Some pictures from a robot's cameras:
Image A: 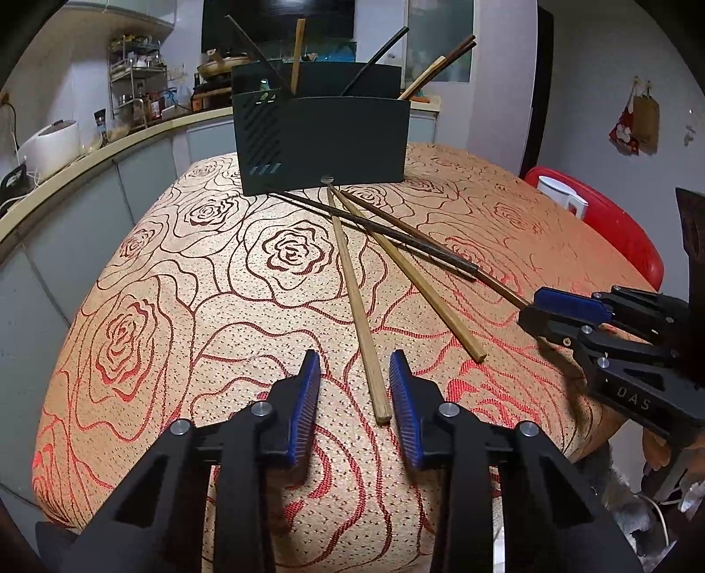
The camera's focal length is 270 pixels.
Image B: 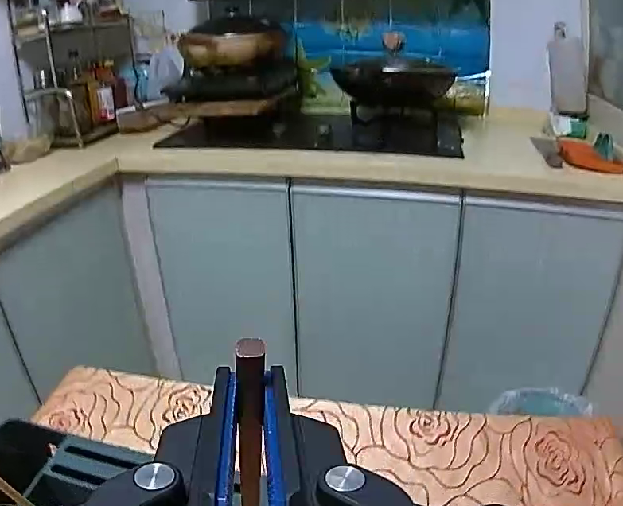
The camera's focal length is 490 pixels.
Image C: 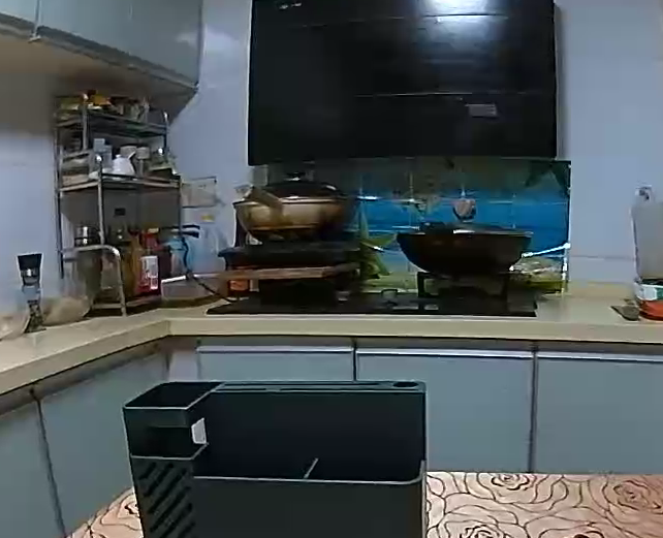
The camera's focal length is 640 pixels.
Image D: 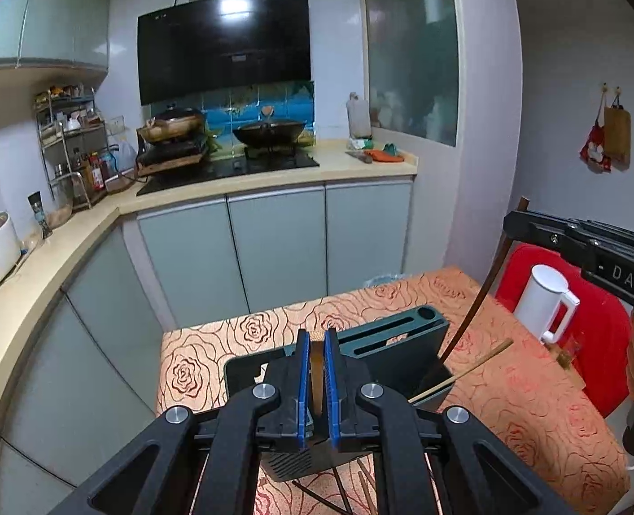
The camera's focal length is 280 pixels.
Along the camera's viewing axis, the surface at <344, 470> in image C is 0.437 m out.
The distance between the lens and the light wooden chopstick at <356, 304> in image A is 0.161 m.
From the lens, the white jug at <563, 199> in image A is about 0.566 m away.
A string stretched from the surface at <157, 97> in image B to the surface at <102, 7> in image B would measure 0.359 m.
